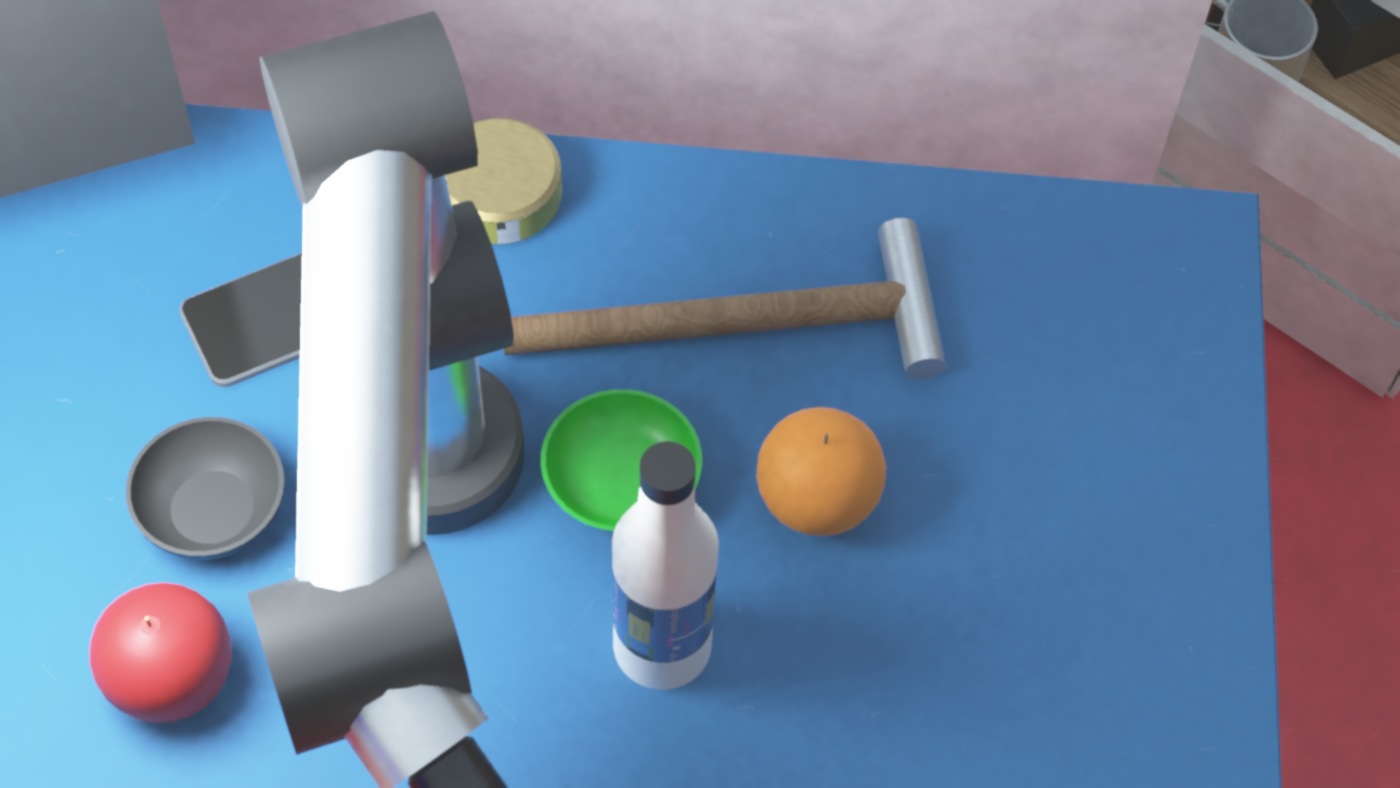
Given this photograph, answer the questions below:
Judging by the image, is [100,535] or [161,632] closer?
[161,632]

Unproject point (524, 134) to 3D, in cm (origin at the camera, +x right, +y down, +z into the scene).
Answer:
(-11.8, -17.5, 162.0)

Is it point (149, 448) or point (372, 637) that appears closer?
point (372, 637)

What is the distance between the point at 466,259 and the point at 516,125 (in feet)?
1.02

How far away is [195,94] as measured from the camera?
2.19m

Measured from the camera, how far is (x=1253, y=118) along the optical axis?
2.24 meters

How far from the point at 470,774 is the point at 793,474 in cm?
32.3

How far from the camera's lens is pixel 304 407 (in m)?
1.25

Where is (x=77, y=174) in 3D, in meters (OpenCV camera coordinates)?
(-0.401, -0.141, 1.546)

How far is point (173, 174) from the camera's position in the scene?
1.64 metres

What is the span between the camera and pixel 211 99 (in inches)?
86.26

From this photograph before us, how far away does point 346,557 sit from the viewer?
48.25 inches

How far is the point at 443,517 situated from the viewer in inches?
58.40

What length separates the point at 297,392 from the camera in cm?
155.6

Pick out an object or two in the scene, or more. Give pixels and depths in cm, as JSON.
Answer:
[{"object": "hammer", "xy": [765, 312], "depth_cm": 156.8}, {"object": "bowl", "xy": [205, 488], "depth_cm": 151.5}]

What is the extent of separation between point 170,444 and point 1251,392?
69.8 cm

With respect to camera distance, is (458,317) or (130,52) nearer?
(458,317)

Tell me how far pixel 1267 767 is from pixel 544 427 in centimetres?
49.7
